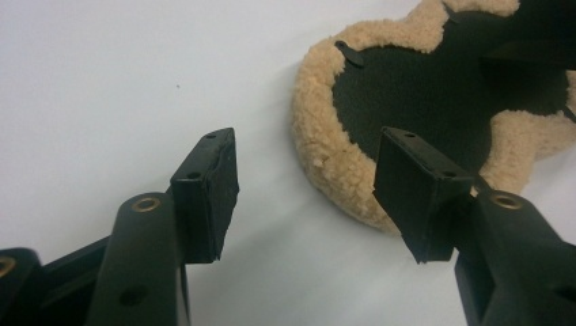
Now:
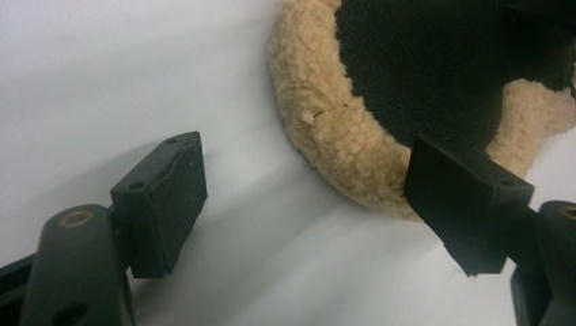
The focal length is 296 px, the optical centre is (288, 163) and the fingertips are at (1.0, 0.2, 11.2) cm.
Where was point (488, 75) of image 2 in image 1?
[474, 112]
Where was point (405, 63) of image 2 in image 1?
[393, 113]
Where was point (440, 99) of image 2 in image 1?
[429, 136]
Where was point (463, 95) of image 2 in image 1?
[450, 130]
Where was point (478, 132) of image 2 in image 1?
[469, 158]
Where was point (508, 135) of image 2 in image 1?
[498, 157]
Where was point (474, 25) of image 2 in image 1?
[453, 74]
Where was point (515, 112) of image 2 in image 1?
[502, 137]
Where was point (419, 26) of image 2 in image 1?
[402, 85]
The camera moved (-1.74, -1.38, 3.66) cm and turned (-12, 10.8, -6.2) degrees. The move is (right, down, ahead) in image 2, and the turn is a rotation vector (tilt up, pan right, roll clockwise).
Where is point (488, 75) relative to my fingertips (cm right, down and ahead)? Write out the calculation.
Same point in image 1: (474, 112)
Lens distortion: small
Without the rotation = (474, 112) rotated by (12, -10.8, 6.2) degrees = (418, 70)
Shift in x = 418 - 488 = -70 px
Pixels from centre = 418 - 288 = 130 px
Depth = (focal length * move right - pixels from centre * move ahead) / shift = (296 * (-1.74) - 130 * 3.66) / (-70) = (-515.04 - 475.8) / (-70) = -990.84 / (-70) = 14.2 cm
Right of the camera = (x - centre x) * depth / focal length = (488 - 288) * 14.2 / 296 = 9.6 cm
Down from the camera = (y - centre y) * depth / focal length = (75 - 163) * 14.2 / 296 = -4.2 cm
From the fingertips = (right, down, depth) - fingertips = (9.6, -4.2, 14.2) - (1.0, 0.2, 11.2) = (8.6, -4.4, 3.0) cm
Between the fingers? no
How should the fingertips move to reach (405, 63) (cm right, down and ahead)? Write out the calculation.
Same point in image 1: (393, 113)
Lens distortion: small
Without the rotation = (393, 113) rotated by (12, -10.8, 6.2) degrees = (345, 59)
Shift in x = 345 - 405 = -60 px
Pixels from centre = 345 - 288 = 57 px
Depth = (focal length * move right - pixels from centre * move ahead) / shift = (296 * (-1.74) - 57 * 3.66) / (-60) = (-515.04 - 208.62) / (-60) = -723.66 / (-60) = 12.1 cm
Right of the camera = (x - centre x) * depth / focal length = (405 - 288) * 12.1 / 296 = 4.8 cm
Down from the camera = (y - centre y) * depth / focal length = (63 - 163) * 12.1 / 296 = -4.1 cm
From the fingertips = (right, down, depth) - fingertips = (4.8, -4.1, 12.1) - (1.0, 0.2, 11.2) = (3.8, -4.3, 0.9) cm
Between the fingers? no
